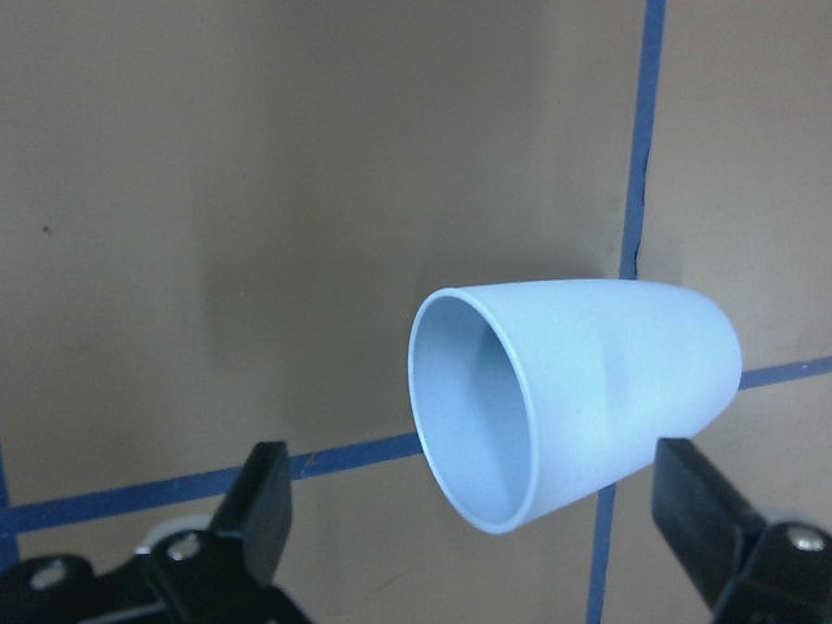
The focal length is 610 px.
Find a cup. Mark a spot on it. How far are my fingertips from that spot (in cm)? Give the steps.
Where the fingertips would meet: pixel (470, 458), depth ≈ 15.9 cm
Cup: pixel (550, 384), depth ≈ 16.7 cm
Forward = object depth − fingertip depth = 16.7 − 15.9 = 0.8 cm
Right of the fingertips ≈ 2.3 cm
Down from the fingertips ≈ -1.8 cm
Total distance = √(forward² + right² + down²) = √(0.8² + 2.3² + (-1.8)²) = 3.0 cm
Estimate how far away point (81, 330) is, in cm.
19.1
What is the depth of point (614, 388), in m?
0.179
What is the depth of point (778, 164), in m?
0.282
